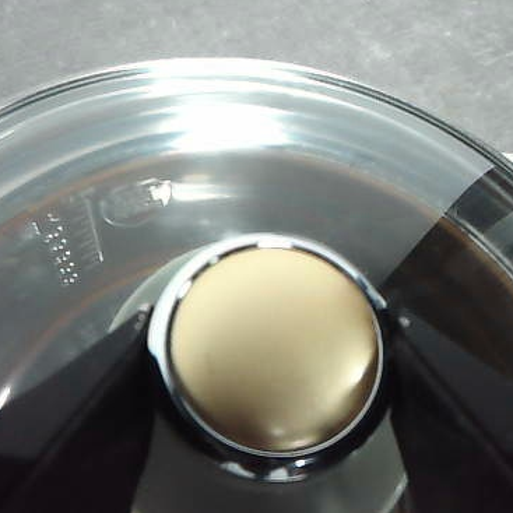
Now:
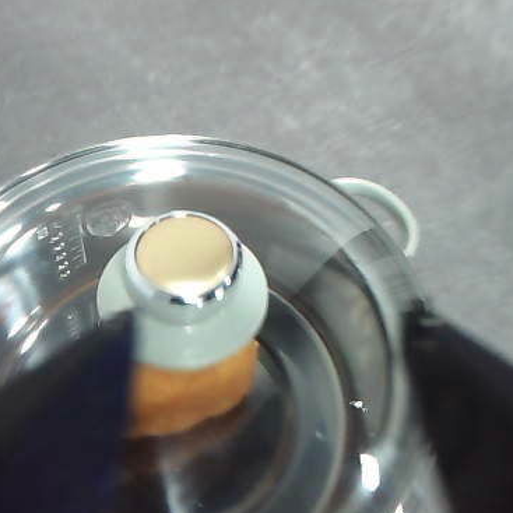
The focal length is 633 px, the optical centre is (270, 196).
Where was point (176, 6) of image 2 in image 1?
out of view
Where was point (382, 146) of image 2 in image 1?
[502, 87]
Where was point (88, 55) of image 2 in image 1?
out of view
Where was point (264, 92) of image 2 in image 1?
[344, 9]
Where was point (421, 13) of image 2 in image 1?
out of view
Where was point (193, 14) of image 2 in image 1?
out of view
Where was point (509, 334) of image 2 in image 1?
out of view
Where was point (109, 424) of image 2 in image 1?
on the gripper
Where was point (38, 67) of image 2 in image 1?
out of view
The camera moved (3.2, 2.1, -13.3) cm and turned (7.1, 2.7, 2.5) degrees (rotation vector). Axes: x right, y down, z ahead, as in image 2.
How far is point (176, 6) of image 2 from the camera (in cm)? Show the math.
Same point in image 1: out of view, so can't triangulate
Depth ≈ 68.7 cm
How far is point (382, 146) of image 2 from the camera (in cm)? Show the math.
Same point in image 1: (502, 87)
Lens distortion: small
Without the rotation = (502, 87) rotated by (-7.1, -2.7, -2.5) degrees = (463, 159)
Parallax in x = 463 − 382 = 81 px
Pixels from centre = 463 − 270 = 193 px
Depth = (focal length × move right − pixels from centre × move ahead) ÷ parallax = (633 × 3.2 − 193 × (-13.3)) ÷ 81 = (2025.6 − (-2566.9)) ÷ 81 = 4592.5 ÷ 81 = 56.7 cm
